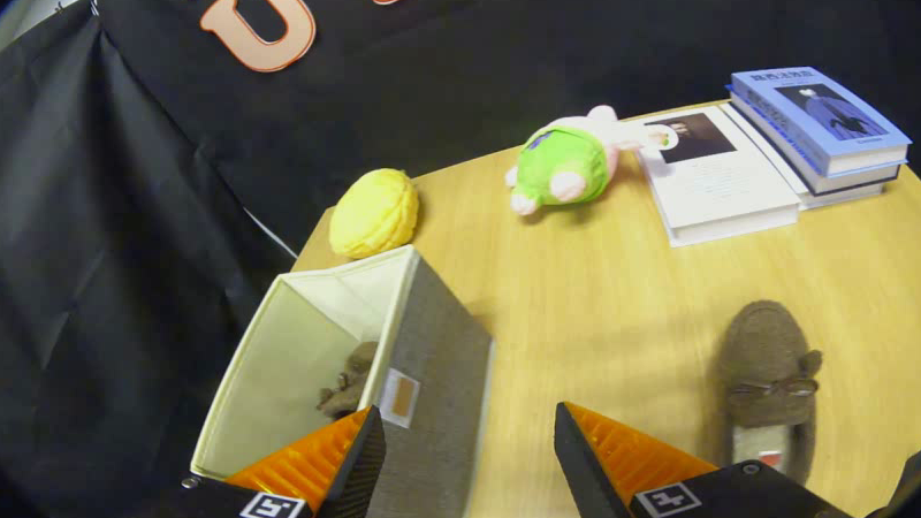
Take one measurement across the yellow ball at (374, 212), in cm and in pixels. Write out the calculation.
Real span ~ 14.1 cm
Opposite edges: (331, 225), (417, 200)
Span in pixels = sqrt((417 - 331)**2 + (225 - 200)**2) = 90 px
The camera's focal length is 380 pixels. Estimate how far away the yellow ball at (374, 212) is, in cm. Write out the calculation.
Distance from the camera = focal length * real span / span in pixels = 380 * 14.1 / 90 = 59.5 cm
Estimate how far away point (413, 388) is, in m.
0.24
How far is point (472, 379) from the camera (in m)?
0.33
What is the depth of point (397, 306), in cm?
24.3
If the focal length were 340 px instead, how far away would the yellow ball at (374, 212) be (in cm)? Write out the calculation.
Distance from the camera = focal length * real span / span in pixels = 340 * 14.1 / 90 = 53.3 cm
